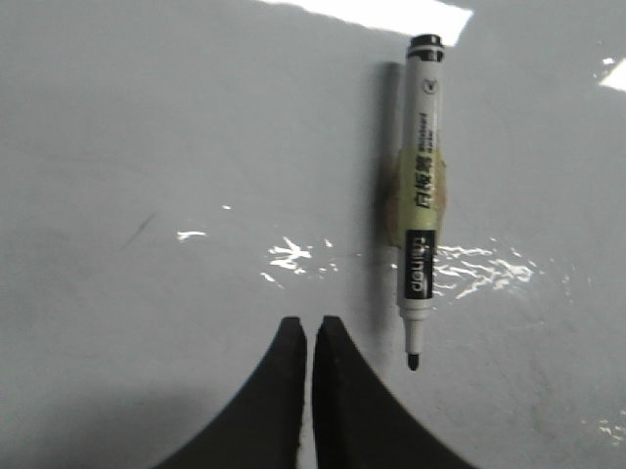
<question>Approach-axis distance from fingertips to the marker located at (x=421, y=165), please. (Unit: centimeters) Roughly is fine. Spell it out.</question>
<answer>nine centimetres</answer>
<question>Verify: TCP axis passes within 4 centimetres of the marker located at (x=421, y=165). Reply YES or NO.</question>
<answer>NO</answer>
